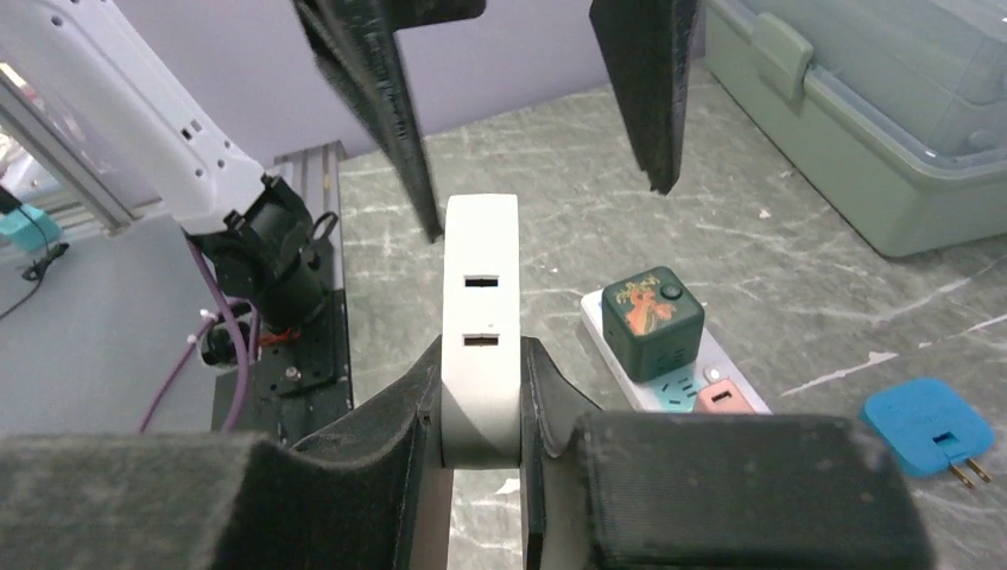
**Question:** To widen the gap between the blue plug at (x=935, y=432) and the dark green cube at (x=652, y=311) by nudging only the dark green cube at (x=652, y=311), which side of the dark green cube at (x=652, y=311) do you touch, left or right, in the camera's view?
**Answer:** Right.

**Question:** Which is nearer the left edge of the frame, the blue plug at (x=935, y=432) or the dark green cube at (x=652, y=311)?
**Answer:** The dark green cube.

